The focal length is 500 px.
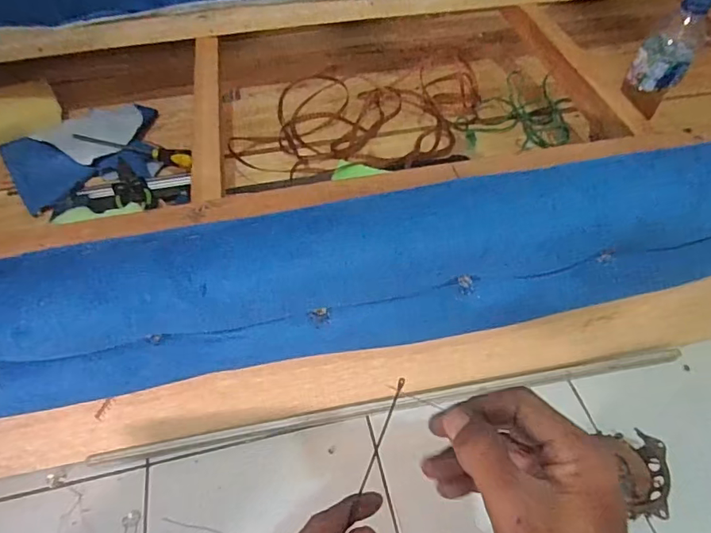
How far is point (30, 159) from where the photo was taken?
73.2 centimetres

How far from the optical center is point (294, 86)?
86.2 cm

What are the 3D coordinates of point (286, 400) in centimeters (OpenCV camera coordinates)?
(-9.0, 17.6, 65.7)

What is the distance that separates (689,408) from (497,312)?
1.337 feet

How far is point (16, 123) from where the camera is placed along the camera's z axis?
2.493 feet

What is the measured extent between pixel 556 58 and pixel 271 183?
1.421 ft

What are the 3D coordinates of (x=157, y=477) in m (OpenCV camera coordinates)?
(-0.255, 0.271, 0.643)

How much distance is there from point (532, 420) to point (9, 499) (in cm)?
67.9

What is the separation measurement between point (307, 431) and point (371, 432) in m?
0.086

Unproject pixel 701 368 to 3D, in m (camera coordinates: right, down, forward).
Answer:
(0.494, 0.145, 0.712)

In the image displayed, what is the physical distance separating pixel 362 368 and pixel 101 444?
33.7cm

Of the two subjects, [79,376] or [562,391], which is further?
[562,391]

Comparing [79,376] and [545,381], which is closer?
[79,376]

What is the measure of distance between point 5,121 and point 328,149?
1.637 feet

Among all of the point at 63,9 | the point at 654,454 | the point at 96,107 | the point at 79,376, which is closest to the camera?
the point at 79,376

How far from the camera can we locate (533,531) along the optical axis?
234 millimetres

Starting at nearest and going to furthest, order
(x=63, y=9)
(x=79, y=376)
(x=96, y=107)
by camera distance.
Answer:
(x=79, y=376), (x=63, y=9), (x=96, y=107)

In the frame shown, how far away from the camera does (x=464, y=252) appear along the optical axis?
48.9 centimetres

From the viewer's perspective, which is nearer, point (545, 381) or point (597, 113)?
point (597, 113)

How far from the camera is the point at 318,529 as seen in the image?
30.3 cm

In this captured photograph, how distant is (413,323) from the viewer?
0.512 metres

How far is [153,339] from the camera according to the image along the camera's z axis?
1.479 feet

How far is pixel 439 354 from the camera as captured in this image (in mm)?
649
